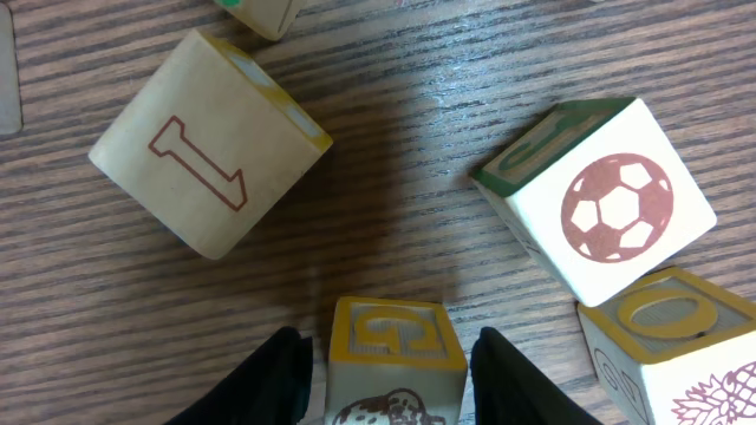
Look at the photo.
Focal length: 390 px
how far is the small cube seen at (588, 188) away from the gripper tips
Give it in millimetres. 60 millimetres.
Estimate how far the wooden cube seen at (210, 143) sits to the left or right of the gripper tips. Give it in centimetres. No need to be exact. About 3 centimetres left.
